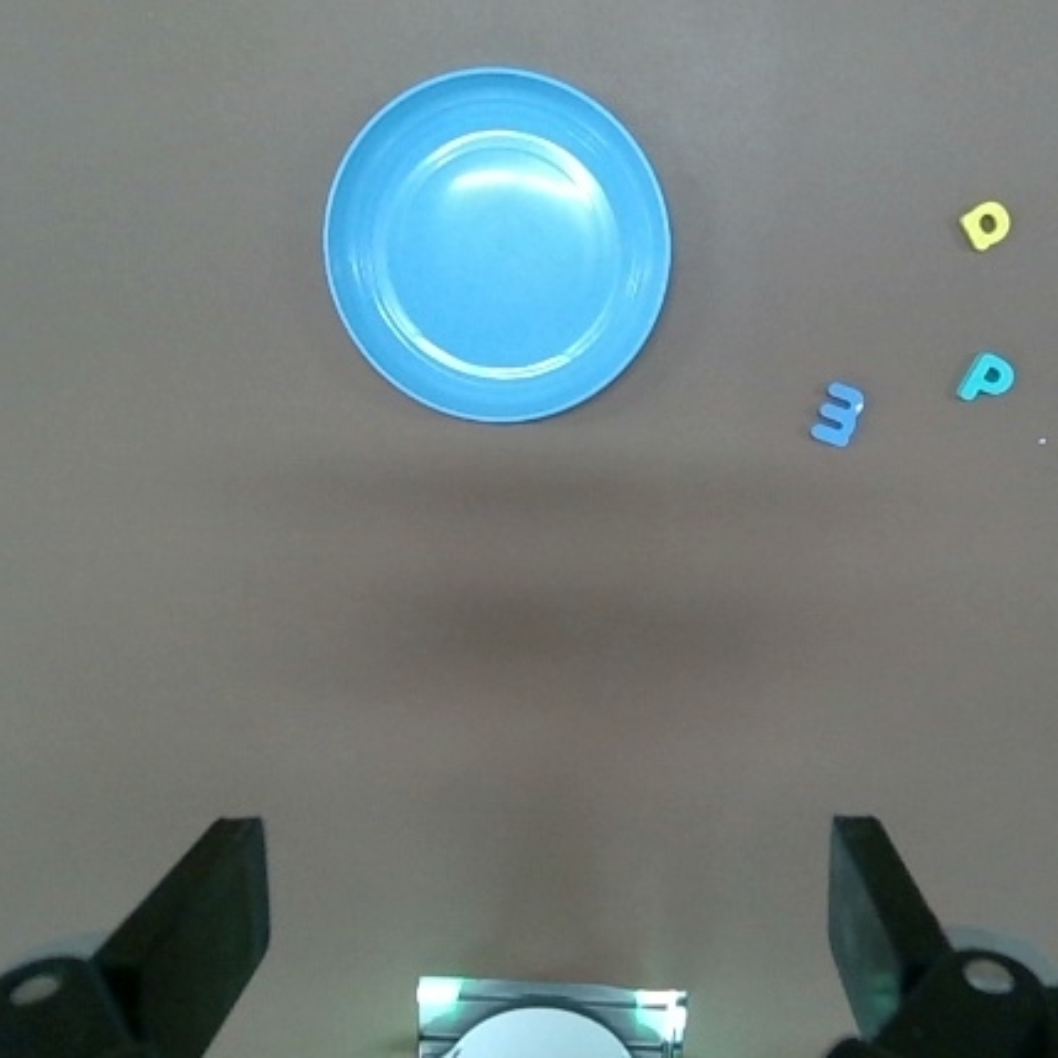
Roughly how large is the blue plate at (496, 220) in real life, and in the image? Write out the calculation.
Physical span ≈ 19.8 cm
Edge pixels: (496, 70), (496, 420)
Apparent span = 420 - 70 = 350 px
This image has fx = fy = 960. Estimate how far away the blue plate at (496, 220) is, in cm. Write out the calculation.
Distance = focal length * physical span / apparent span = 960 * 19.8 / 350 = 54.3 cm
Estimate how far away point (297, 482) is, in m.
0.600
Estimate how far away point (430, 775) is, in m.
0.648
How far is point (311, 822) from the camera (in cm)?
65.6
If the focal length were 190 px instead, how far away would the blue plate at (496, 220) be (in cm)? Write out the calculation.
Distance = focal length * physical span / apparent span = 190 * 19.8 / 350 = 10.7 cm
